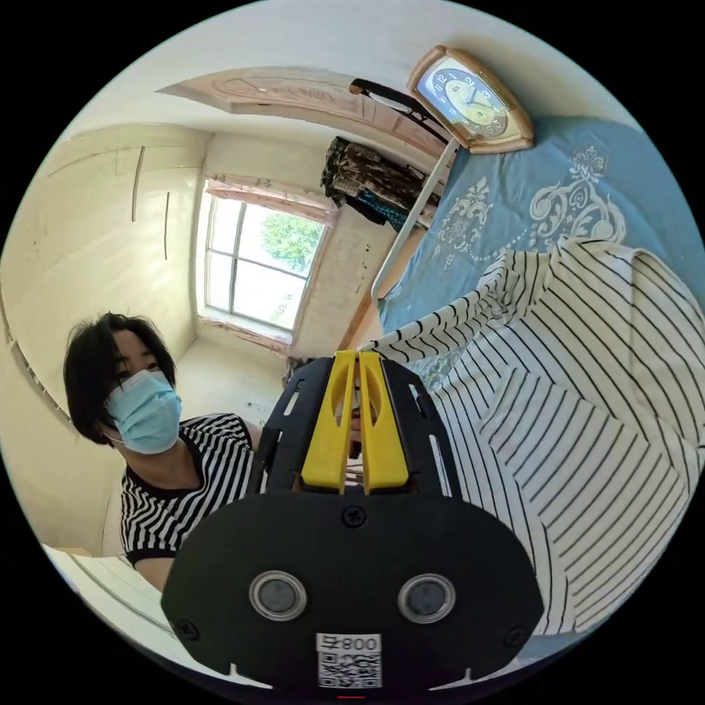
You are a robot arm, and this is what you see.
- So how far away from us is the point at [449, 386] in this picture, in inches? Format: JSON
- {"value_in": 18.5}
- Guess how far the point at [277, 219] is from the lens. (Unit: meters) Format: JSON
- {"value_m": 2.853}
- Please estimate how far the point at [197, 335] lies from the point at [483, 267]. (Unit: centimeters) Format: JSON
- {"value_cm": 561.4}
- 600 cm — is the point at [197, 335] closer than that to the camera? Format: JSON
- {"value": true}
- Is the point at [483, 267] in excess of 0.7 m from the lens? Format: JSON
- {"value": false}
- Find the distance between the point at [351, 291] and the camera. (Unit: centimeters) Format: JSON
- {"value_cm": 364.8}
